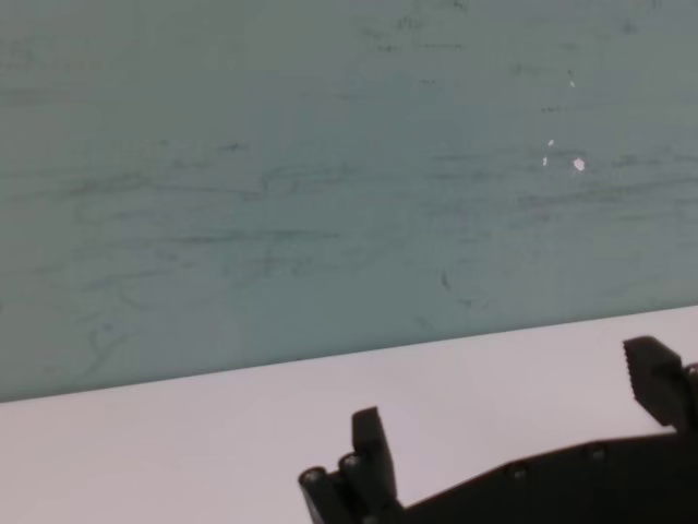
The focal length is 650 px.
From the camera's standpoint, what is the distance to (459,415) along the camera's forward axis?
1.326ft

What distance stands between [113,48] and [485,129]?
259mm

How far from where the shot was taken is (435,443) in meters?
0.38

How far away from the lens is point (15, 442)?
46.2 centimetres

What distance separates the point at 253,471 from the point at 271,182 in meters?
0.20

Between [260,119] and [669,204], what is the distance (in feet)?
1.04

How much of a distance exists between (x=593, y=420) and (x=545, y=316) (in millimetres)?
149

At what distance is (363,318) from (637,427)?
0.21 meters

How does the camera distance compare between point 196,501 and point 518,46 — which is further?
point 518,46

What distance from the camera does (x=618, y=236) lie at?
1.684ft

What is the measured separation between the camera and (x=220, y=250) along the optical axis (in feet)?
1.56

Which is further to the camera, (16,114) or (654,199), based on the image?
(654,199)

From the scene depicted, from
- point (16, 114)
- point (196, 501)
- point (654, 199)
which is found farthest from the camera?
point (654, 199)

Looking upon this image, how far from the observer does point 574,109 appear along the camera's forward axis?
0.48m

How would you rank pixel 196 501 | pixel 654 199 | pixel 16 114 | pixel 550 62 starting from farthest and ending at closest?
1. pixel 654 199
2. pixel 550 62
3. pixel 16 114
4. pixel 196 501

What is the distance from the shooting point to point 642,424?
1.235 ft

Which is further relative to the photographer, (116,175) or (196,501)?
(116,175)

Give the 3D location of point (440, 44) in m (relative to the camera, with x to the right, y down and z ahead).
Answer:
(0.057, -0.158, 0.454)

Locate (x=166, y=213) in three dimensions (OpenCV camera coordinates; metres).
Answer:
(-0.135, -0.043, 0.465)

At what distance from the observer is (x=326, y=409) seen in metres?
0.43

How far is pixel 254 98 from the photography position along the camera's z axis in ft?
1.47

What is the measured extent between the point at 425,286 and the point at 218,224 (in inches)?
6.40

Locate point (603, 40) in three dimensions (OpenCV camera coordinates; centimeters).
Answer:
(17.4, -16.5, 46.8)
